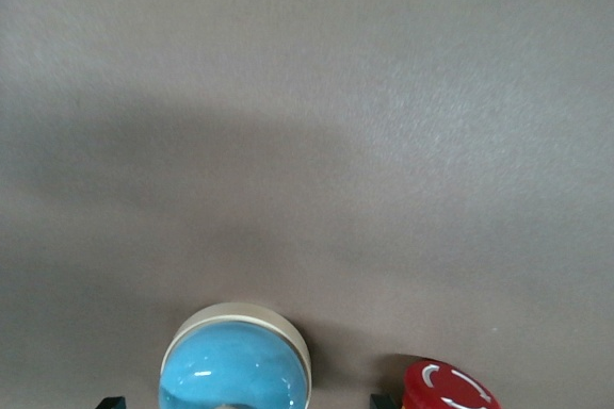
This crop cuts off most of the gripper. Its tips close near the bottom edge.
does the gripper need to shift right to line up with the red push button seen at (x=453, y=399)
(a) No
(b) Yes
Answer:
(b) Yes
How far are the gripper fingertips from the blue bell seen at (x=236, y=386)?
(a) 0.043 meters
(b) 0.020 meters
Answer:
(b) 0.020 meters
